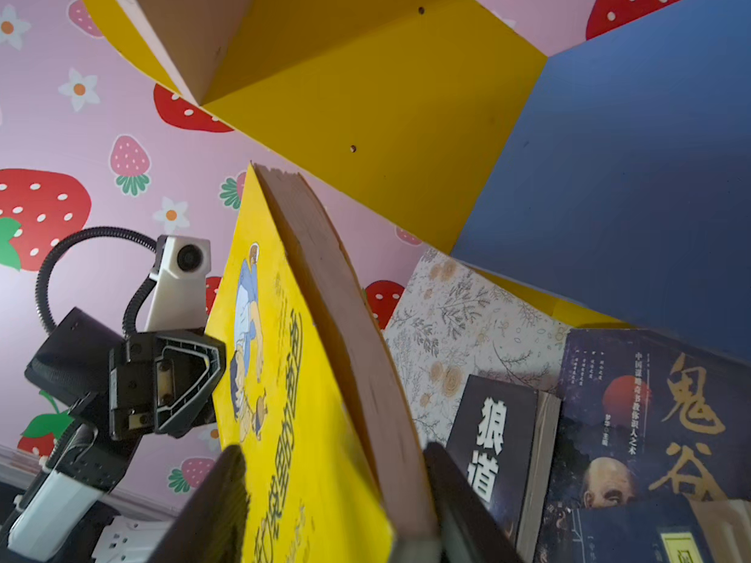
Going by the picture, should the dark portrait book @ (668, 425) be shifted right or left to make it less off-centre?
left
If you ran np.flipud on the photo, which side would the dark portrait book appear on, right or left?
right
